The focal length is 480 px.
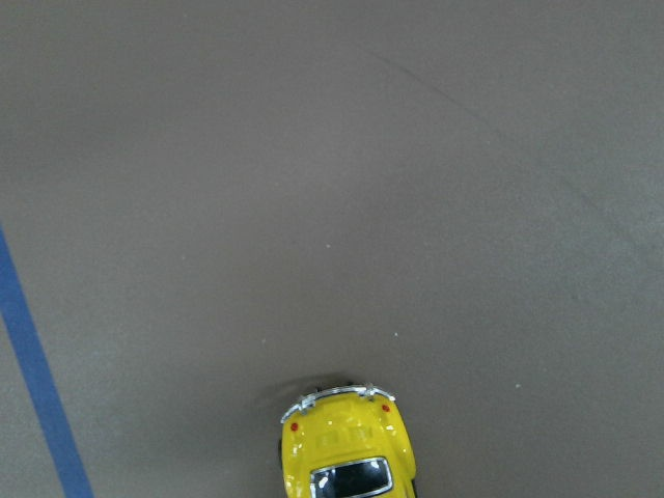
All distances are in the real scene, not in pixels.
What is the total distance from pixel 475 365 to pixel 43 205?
168 mm

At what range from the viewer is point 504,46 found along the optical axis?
17.1 centimetres

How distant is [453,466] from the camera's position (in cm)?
18.5

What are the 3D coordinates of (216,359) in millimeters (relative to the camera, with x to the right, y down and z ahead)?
(-43, 41, 177)

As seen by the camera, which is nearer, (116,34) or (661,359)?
(116,34)

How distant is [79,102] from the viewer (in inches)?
6.55

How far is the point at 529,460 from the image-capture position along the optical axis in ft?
0.611

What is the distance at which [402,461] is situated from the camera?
0.156m

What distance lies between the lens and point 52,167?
0.551 feet

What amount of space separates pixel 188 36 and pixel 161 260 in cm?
7.9

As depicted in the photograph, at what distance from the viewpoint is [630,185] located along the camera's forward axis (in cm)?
17.8

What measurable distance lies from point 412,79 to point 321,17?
3.9cm

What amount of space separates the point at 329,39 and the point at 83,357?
0.145 m

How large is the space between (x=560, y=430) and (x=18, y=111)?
9.12 inches

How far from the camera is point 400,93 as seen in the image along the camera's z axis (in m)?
0.171

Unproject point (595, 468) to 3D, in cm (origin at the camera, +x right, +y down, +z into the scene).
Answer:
(10.4, 8.7, 18.8)

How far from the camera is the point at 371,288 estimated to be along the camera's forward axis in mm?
177

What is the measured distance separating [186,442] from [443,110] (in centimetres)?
15.5

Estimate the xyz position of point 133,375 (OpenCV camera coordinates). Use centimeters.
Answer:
(-7.3, 4.7, 17.6)
